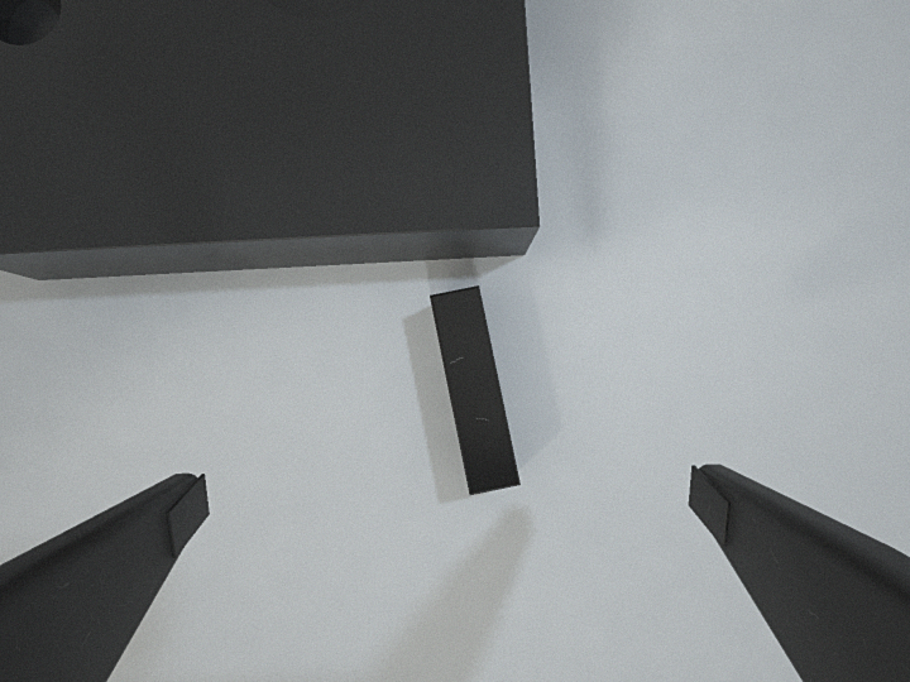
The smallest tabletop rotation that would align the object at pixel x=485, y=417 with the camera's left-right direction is 79 degrees.
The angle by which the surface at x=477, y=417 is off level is 0 degrees.
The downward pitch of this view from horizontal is 85 degrees.
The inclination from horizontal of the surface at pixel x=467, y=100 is 0 degrees.
